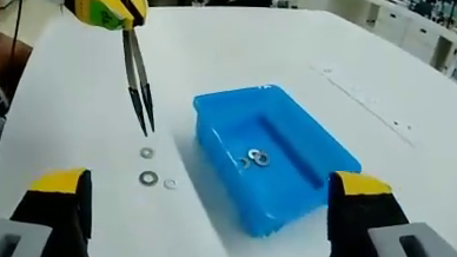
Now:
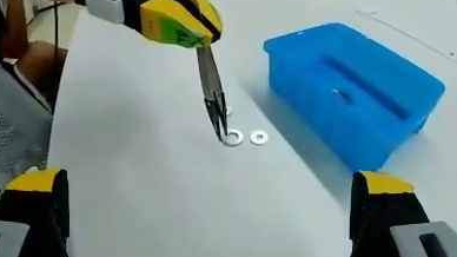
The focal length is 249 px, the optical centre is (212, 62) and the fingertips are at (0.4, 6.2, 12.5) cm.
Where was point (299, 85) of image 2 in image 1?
[218, 144]
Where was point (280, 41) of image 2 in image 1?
[211, 99]
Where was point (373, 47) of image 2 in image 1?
[303, 117]
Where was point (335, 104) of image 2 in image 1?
[243, 169]
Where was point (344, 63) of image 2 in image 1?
[275, 124]
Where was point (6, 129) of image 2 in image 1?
out of view
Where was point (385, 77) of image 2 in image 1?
[308, 146]
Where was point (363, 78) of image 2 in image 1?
[289, 142]
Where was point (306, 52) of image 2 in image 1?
[236, 112]
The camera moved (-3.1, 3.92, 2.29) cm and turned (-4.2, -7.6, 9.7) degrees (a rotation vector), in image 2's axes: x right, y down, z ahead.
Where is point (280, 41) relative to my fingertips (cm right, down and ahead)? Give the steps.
Match in image 1: (211, 99)
Lens distortion: small
With the camera's turn undone = (211, 99) rotated by (4.2, 7.6, -9.7) degrees = (249, 78)
Parallax in y = 78 - 41 = 37 px
Pixels from centre = 78 - 62 = 16 px
Depth = (focal length * move down - pixels from centre * move ahead) / parallax = (249 * 3.92 - 16 * 2.29) / 37 = (976.08 - 36.64) / 37 = 939.44 / 37 = 25.4 cm
Right of the camera: about 7.2 cm
Down from the camera: about -2.2 cm
From the fingertips = (right, down, depth) - fingertips = (7.2, -2.2, 25.4) - (0.4, 6.2, 12.5) = (6.8, -8.4, 12.9) cm
Would the fingertips close on that exact spot? no
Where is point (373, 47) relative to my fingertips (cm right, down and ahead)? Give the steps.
Match in image 1: (303, 117)
Lens distortion: too large to triangulate
Depth by eye: about 23.9 cm
Right of the camera: about 18.3 cm
Down from the camera: about -1.7 cm
From the fingertips = (right, down, depth) - fingertips = (18.3, -1.7, 23.9) - (0.4, 6.2, 12.5) = (17.9, -7.9, 11.4) cm
Would the fingertips close on that exact spot? no
